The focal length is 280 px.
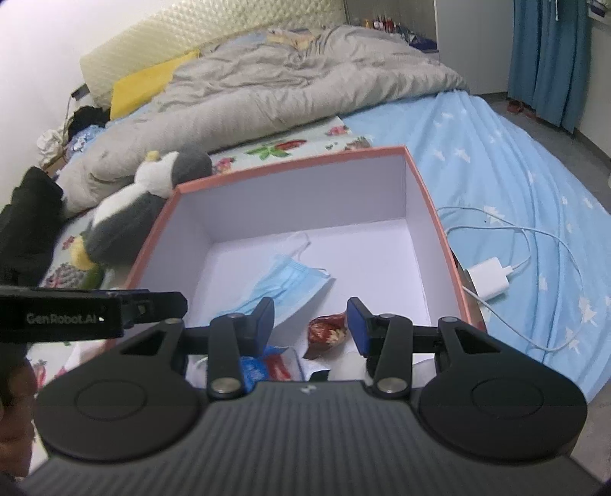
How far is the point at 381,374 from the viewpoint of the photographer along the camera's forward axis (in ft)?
0.20

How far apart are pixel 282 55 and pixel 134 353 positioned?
945mm

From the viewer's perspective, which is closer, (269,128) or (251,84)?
(269,128)

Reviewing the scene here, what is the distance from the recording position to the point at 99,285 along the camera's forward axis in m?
0.43

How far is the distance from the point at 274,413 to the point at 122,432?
0.03 m

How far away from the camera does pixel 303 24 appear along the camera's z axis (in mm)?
1440

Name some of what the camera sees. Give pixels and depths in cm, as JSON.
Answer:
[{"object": "starred blue sheet", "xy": [516, 183], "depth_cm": 38.1}, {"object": "white charger", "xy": [491, 281], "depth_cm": 27.0}, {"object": "rumpled grey duvet", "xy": [290, 80], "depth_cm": 71.2}, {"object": "dark red snack wrapper", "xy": [328, 334], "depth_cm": 26.6}]

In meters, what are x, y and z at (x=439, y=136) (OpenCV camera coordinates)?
(0.262, -0.201, 0.508)

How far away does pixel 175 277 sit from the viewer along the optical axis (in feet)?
1.11

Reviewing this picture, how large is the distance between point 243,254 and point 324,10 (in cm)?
177.8

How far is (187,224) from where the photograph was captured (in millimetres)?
375

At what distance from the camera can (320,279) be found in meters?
0.34

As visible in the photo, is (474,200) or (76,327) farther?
(474,200)

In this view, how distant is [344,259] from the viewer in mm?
365

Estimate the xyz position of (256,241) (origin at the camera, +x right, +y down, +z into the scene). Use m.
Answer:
(-0.081, 0.009, 0.422)

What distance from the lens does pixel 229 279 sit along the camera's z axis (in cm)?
38.4

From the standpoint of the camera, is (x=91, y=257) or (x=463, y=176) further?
(x=463, y=176)

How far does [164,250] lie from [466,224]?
1.328 feet
